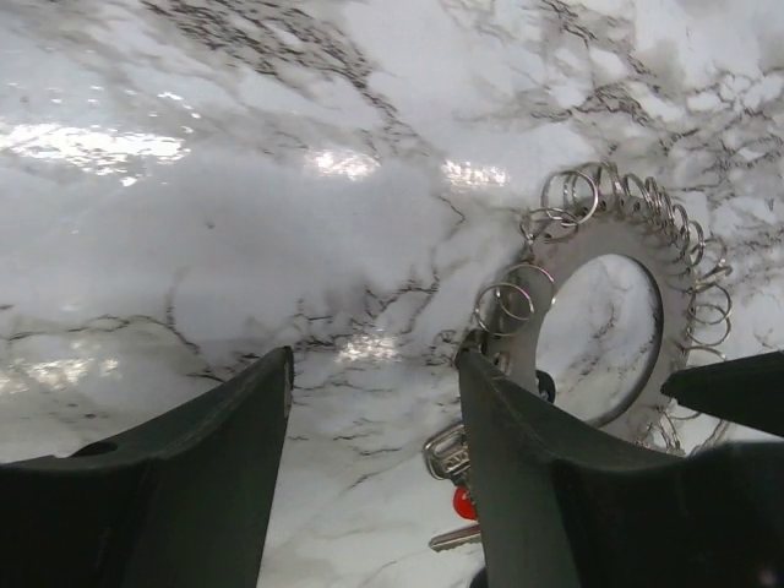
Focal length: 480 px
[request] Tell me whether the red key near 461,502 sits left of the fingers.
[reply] no
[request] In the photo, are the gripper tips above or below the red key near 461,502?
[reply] above
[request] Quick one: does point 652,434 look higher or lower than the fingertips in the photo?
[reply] lower
